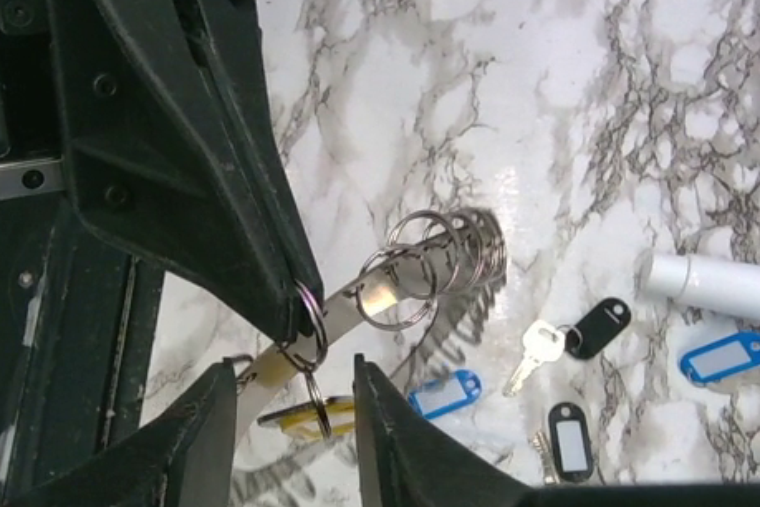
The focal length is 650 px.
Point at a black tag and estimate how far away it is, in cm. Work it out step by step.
Position in the image: (593, 332)
Opposite edges: (569, 352), (626, 304)
Apparent size = sqrt((626 - 569)^2 + (352 - 304)^2) = 75 px
Physical size: about 4.8 cm
Depth = focal length * physical size / apparent size = 650 * 4.8 / 75 = 41.6 cm
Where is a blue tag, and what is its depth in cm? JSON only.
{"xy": [740, 352], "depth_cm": 37.3}
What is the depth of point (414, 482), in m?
0.081
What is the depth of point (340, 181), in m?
0.463
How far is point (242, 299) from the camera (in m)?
0.151
